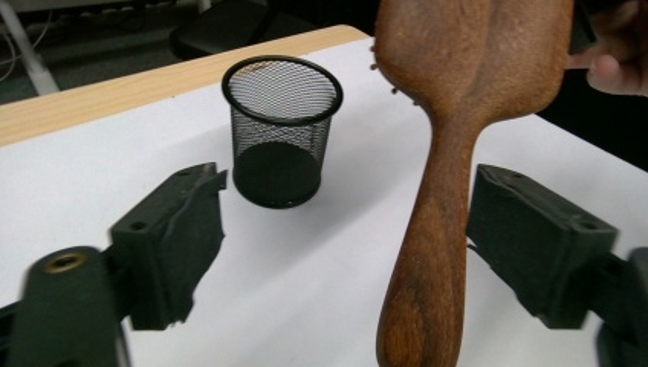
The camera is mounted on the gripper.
Query: What width must the gripper clear to close on the pen cup? [inches]
Result: Just about 2.8 inches.
Query: What's the biggest dimension of the pen cup? [inches]
Result: It measures roughly 5.0 inches.
